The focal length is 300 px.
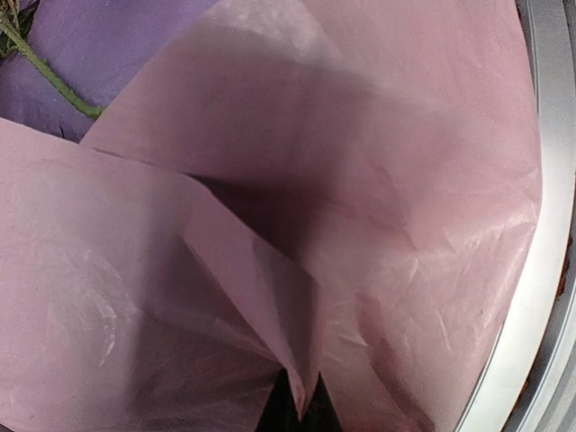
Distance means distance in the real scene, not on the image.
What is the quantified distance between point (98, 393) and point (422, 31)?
0.200 meters

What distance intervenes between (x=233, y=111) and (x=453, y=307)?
99mm

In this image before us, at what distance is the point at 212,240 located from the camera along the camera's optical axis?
0.096 m

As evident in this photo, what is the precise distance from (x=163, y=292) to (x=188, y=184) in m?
0.039

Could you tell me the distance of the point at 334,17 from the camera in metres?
0.092

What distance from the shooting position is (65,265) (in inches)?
4.08

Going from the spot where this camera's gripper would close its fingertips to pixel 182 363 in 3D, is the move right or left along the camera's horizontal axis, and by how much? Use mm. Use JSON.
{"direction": "left", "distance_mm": 41}

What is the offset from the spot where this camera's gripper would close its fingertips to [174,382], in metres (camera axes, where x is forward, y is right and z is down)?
(0.001, -0.045, 0.004)

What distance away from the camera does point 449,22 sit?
90 mm

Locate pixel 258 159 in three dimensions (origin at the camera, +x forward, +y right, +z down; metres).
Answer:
(0.096, -0.012, -0.021)

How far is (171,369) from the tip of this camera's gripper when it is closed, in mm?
45

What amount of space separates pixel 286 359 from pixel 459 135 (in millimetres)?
92

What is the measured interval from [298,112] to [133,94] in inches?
2.81

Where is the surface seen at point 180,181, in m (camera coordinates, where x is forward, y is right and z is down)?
(0.101, -0.041, -0.015)

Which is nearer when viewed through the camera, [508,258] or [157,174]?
[508,258]

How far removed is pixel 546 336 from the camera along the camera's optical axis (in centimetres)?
7.9

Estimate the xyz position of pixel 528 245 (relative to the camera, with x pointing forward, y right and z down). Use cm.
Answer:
(8.1, 7.8, 0.7)

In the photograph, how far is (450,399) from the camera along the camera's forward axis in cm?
8.5

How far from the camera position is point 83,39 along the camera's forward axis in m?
0.116

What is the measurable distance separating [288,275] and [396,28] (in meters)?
0.096

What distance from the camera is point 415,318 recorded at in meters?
0.088

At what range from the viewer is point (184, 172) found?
10.1 centimetres
